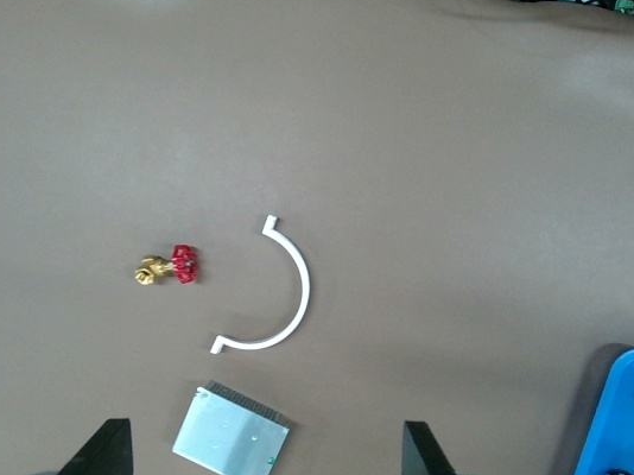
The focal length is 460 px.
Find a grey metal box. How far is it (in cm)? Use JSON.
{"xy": [232, 436], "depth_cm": 60.2}
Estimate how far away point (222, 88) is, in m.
0.606
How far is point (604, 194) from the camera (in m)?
0.572
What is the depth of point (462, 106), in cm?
58.0
